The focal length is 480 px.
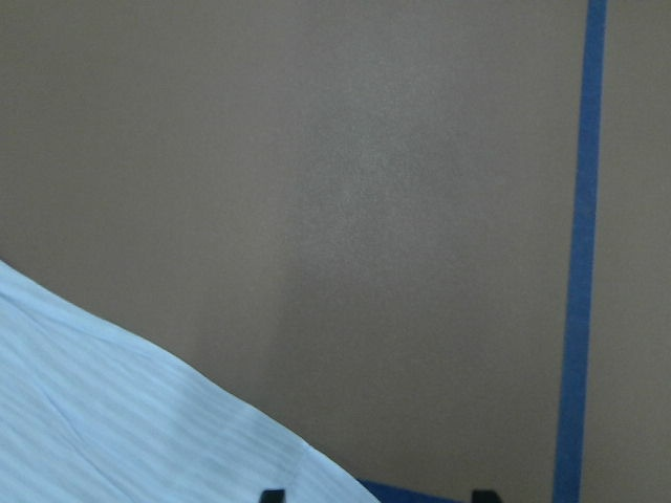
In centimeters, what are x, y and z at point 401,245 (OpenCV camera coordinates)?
(2.7, -0.2, 20.3)

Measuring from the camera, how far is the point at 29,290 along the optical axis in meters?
0.189

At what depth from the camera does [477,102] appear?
227 mm

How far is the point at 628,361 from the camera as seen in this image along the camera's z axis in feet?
0.633

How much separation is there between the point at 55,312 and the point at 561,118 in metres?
0.234

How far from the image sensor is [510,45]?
23.8 cm

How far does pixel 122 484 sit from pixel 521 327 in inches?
6.29

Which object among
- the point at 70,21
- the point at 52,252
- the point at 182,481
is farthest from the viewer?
the point at 70,21

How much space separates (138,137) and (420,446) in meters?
0.173

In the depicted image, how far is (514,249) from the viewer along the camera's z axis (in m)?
0.205

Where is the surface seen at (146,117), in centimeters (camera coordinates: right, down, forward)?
(-8.5, -5.9, 21.6)

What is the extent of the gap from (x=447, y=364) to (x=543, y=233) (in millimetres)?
72

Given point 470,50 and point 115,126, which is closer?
point 115,126

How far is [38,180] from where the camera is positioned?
0.205 metres

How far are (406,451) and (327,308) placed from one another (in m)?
0.060

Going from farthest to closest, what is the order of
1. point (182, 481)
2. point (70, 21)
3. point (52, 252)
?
1. point (70, 21)
2. point (52, 252)
3. point (182, 481)

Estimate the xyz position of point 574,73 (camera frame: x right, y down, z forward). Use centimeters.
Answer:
(11.5, -8.6, 23.5)

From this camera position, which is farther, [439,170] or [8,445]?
[439,170]

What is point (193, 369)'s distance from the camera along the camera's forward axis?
0.183m

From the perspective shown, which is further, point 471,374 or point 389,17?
point 389,17

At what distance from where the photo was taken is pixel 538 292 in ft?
0.656

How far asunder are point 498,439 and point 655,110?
17.3 cm

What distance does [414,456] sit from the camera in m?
0.178
